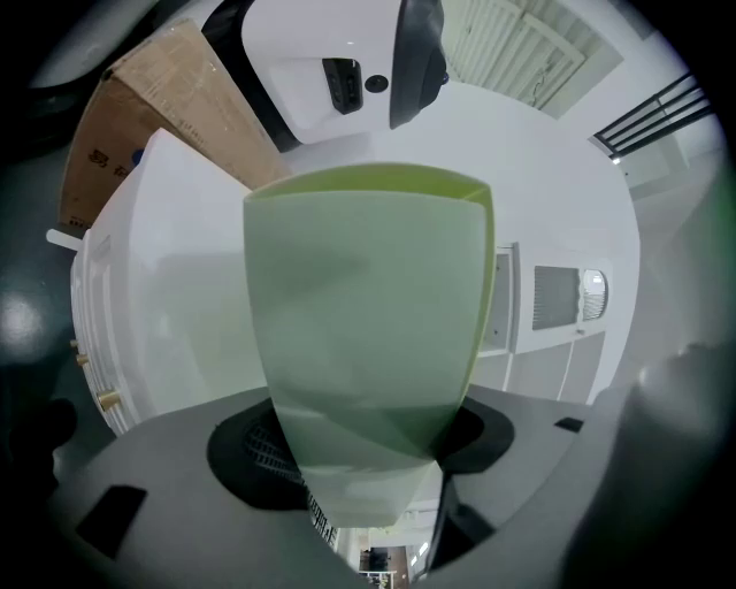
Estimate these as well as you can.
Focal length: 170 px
Q: Depth comparison between the spot at pixel (515, 311) and the spot at pixel (336, 454): which is farther?
A: the spot at pixel (515, 311)
Q: At what distance from the camera does the folder at (368, 311) appear? No need to be exact.
A: 0.05m
Q: how about the spot at pixel (286, 388), is it farther than 0.04m from the camera
A: yep
Q: Depth reading at the spot at pixel (343, 274)? No need to be exact.
A: 0.05m
